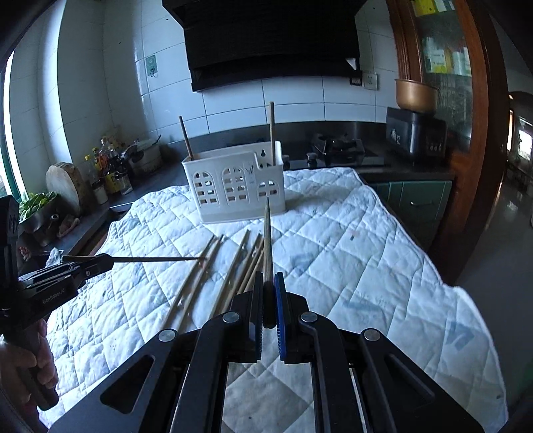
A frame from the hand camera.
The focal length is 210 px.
Measured across, the holder at (235, 187) comes to nineteen centimetres.
The z-distance from the camera to the stove at (340, 148) is eighty-two centimetres.
Depth-wise, of the holder at (235, 187) and the black appliance at (416, 133), the nearer is the holder.
